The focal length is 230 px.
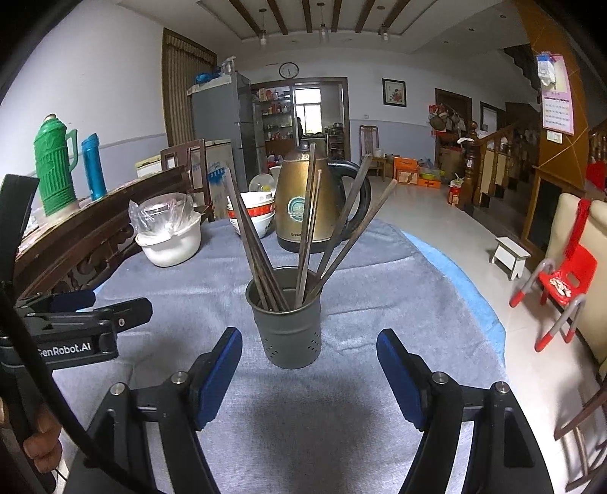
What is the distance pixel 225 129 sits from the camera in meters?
2.34

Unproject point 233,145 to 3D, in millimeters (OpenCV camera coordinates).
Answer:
(-884, -1485, 2454)

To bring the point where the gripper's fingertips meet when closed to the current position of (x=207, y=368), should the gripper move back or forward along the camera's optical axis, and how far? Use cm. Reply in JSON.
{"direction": "back", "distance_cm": 4.5}

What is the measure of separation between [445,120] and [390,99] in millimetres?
1259

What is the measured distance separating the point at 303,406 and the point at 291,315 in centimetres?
10.7

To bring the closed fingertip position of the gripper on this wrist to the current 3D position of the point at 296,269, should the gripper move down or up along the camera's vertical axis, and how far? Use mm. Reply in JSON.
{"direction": "up", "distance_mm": 35}

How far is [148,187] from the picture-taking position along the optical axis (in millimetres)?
644

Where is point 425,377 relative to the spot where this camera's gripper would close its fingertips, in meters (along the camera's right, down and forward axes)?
(0.046, 0.007, -0.053)

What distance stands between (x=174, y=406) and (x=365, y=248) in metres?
0.49

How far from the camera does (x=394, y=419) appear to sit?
197 mm

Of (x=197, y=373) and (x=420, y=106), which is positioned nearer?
(x=197, y=373)

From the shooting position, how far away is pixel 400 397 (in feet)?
0.27

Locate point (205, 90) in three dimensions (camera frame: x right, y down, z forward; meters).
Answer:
(-1.245, -2.181, 2.045)

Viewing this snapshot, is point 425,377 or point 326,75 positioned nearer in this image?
point 425,377

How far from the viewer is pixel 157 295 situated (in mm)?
403

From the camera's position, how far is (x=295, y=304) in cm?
26.2

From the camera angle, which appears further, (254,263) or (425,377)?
(254,263)

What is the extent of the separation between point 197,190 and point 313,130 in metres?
3.69

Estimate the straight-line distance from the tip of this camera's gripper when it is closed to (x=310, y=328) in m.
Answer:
0.11

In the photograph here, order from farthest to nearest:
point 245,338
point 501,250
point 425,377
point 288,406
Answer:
point 501,250
point 245,338
point 288,406
point 425,377

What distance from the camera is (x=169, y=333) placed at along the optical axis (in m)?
0.32

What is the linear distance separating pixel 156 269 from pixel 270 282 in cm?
40.0

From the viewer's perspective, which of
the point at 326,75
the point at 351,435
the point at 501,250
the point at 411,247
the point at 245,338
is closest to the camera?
the point at 351,435

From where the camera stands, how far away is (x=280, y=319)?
21.6cm

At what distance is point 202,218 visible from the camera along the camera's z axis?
137.8 cm

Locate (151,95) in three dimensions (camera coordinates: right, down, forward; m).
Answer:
(-1.537, -1.713, 1.438)

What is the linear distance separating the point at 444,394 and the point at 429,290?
0.34m
